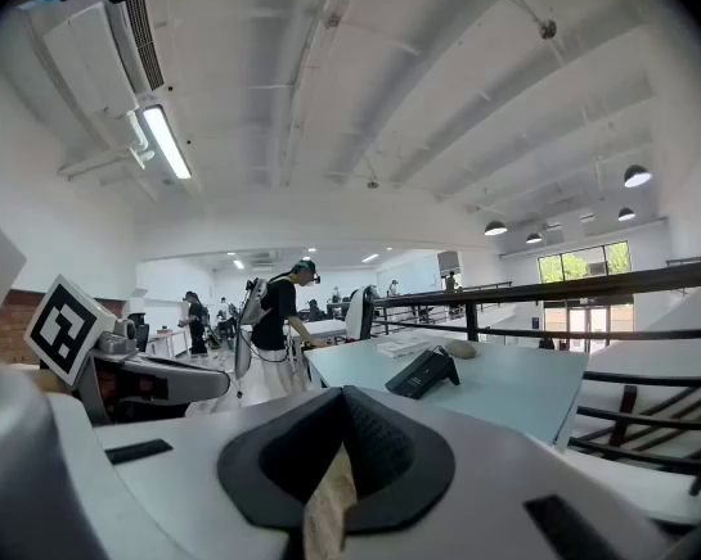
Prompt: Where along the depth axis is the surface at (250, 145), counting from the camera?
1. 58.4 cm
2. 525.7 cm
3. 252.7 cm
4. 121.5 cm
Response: 3

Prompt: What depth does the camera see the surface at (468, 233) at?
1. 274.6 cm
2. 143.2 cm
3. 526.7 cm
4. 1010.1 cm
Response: 3

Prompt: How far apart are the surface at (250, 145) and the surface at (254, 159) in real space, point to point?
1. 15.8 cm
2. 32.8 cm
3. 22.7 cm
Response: 2

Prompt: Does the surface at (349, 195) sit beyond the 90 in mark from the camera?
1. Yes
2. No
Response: 1

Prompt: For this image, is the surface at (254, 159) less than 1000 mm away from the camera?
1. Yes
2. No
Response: 2

